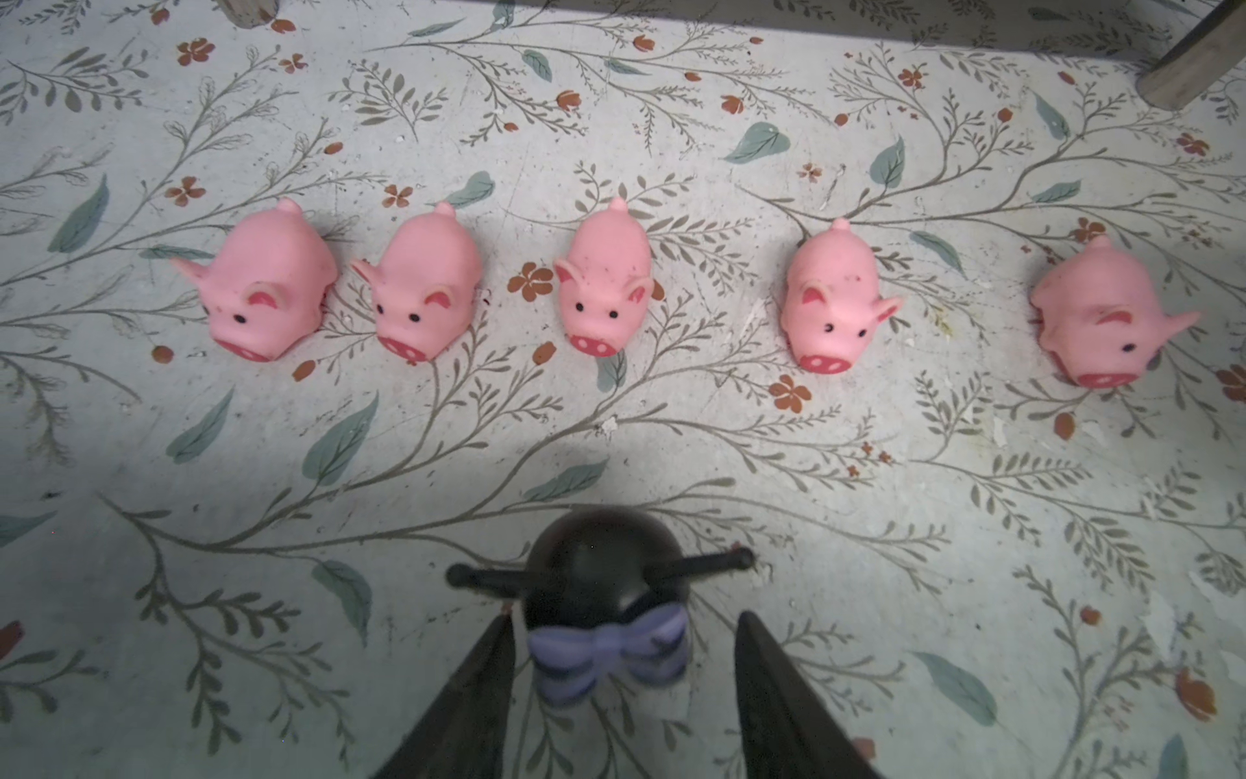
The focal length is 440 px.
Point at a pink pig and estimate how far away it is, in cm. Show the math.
Pixel: (832, 315)
Opposite edges: (795, 255), (865, 346)
Apparent span = √((865 - 795)² + (346 - 255)²) = 115 px
True span ≈ 3.8 cm
Distance from the camera = focal length × true span / apparent span = 440 × 3.8 / 115 = 14.5 cm
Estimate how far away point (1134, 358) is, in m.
0.15
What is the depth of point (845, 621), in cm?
13.5
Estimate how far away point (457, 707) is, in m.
0.07
